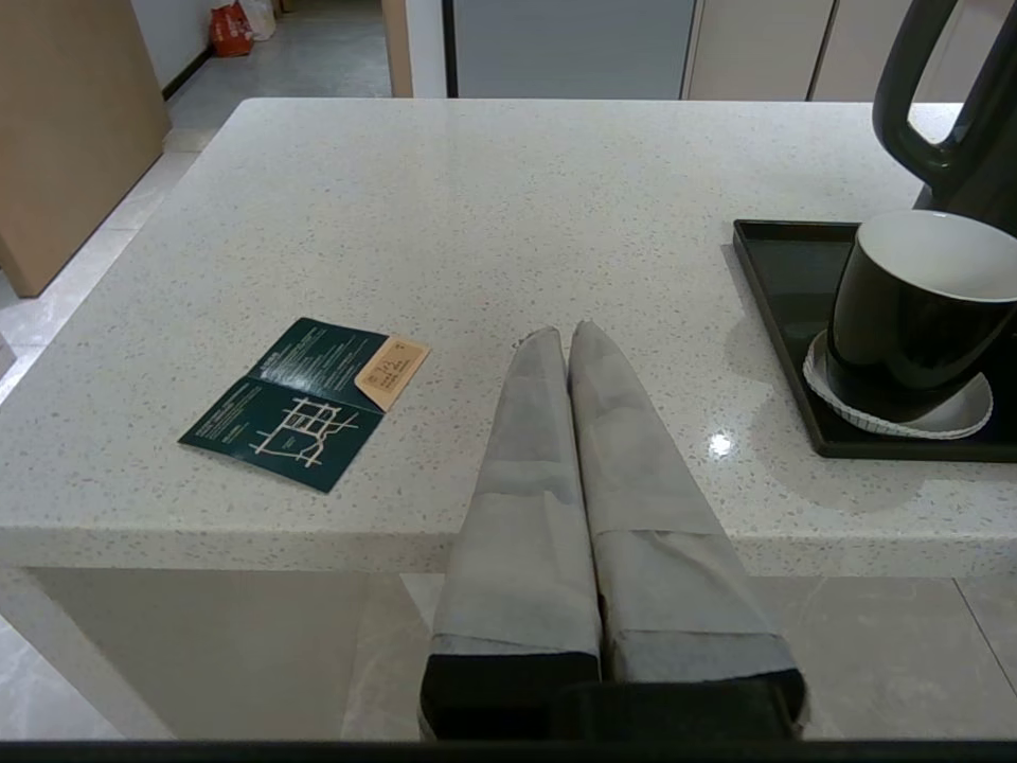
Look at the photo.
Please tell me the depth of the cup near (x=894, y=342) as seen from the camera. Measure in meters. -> 0.356 m
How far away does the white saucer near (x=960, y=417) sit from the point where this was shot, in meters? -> 0.384 m
